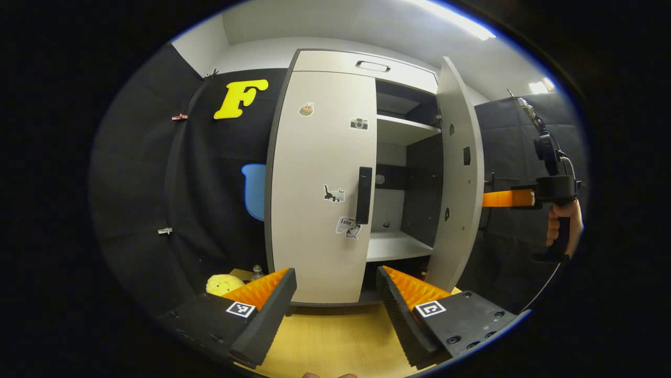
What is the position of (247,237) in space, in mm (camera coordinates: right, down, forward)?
(-437, 259, 736)

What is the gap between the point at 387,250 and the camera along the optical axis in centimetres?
50.1

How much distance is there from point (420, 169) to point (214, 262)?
1.173m

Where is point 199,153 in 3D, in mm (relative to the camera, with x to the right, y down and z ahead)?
(-714, -230, 662)

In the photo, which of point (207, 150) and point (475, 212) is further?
point (207, 150)

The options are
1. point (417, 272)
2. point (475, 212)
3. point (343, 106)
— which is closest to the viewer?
point (475, 212)

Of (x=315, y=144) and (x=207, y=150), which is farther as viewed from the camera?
(x=207, y=150)

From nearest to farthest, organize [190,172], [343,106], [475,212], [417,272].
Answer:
[475,212] < [343,106] < [417,272] < [190,172]

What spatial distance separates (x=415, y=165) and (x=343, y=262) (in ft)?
1.644

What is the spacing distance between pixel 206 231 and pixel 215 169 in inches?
14.99

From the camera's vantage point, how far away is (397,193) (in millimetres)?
725

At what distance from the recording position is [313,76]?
0.377 metres

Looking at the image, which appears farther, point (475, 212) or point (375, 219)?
point (375, 219)

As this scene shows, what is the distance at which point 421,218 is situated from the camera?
574 mm

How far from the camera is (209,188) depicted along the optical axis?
68.7cm

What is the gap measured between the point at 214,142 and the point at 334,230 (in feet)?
2.591

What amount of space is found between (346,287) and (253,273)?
1.954ft

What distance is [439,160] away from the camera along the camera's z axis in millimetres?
462

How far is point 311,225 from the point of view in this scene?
1.319 ft

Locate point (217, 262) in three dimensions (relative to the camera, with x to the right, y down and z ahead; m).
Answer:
(-0.668, 0.458, 0.708)

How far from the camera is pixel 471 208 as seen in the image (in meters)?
0.309

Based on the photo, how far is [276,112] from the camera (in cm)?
37.0

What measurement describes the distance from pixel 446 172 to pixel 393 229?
1.381 ft
